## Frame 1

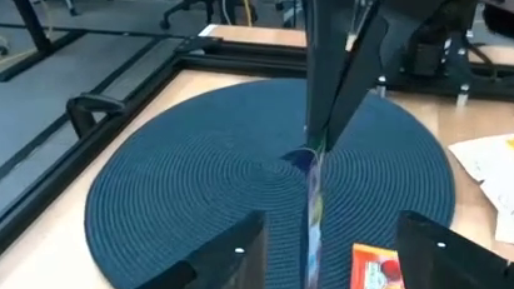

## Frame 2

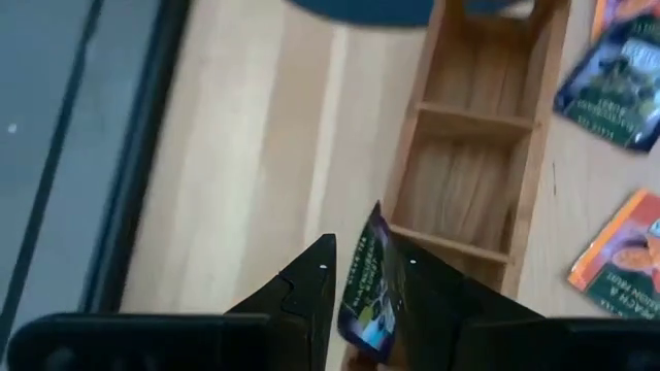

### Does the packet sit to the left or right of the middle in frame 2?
right

